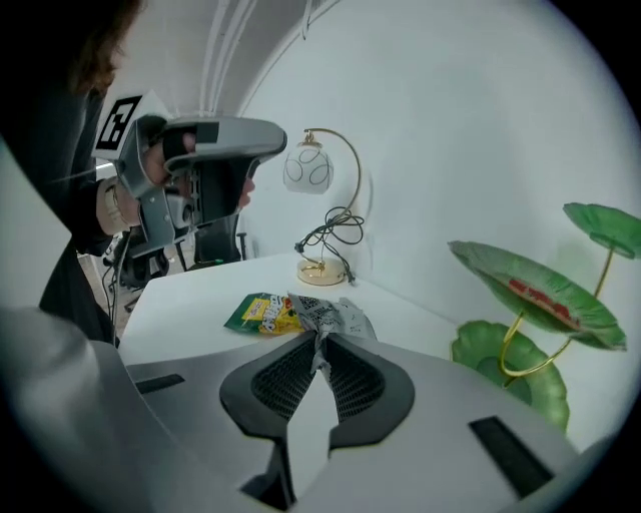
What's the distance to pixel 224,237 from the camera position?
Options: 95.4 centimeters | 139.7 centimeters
139.7 centimeters
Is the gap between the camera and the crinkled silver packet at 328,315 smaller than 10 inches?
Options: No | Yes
Yes
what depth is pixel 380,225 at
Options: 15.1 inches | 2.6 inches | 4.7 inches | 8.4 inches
15.1 inches
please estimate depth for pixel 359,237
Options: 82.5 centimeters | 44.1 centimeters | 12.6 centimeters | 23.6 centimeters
44.1 centimeters
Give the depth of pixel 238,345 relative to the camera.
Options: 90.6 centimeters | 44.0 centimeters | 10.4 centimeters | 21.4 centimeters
21.4 centimeters
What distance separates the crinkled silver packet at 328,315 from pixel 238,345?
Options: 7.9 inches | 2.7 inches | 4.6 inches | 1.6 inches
7.9 inches
